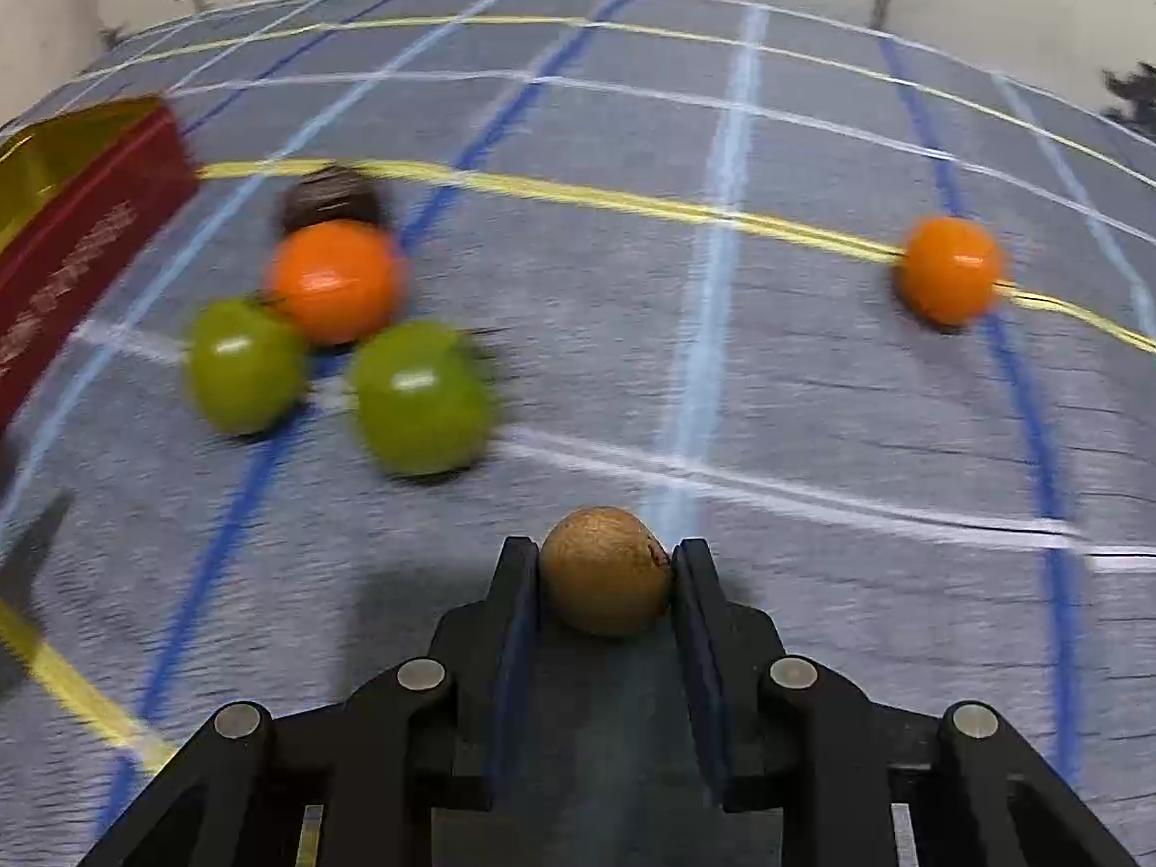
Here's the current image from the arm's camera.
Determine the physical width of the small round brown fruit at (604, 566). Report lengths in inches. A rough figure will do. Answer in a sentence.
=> Side to side, the width of the small round brown fruit at (604, 566) is about 1 inch.
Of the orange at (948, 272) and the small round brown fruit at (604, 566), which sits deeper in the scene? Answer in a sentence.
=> Ranking the orange at (948, 272) and the small round brown fruit at (604, 566) by depth, the farther comes out as the orange.
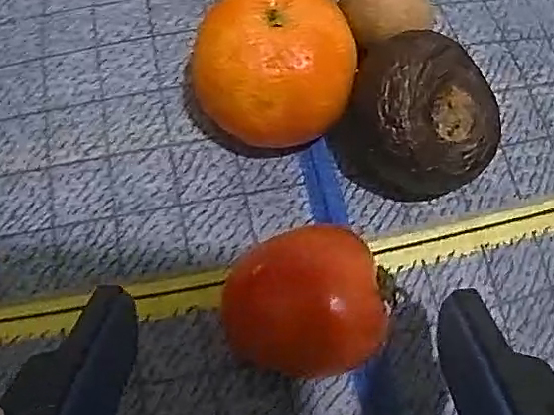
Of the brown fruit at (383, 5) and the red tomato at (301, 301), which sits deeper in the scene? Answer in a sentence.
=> Ranking the brown fruit at (383, 5) and the red tomato at (301, 301) by depth, the farther comes out as the brown fruit.
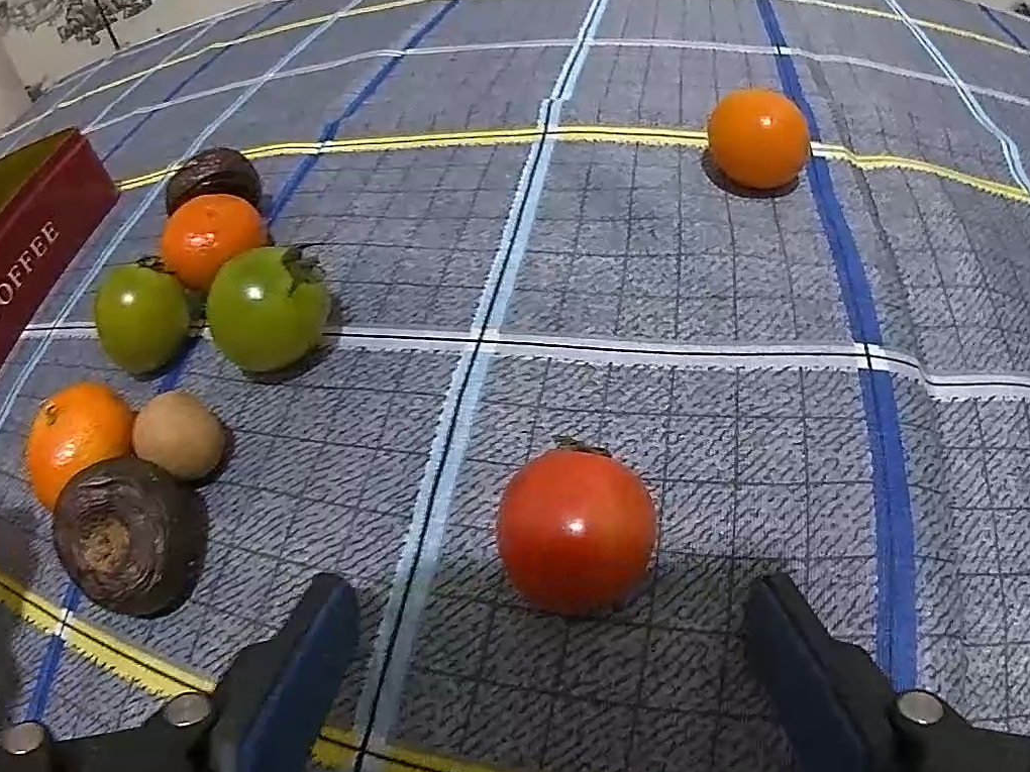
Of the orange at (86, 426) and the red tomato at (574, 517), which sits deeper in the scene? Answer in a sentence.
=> Ranking the orange at (86, 426) and the red tomato at (574, 517) by depth, the farther comes out as the orange.
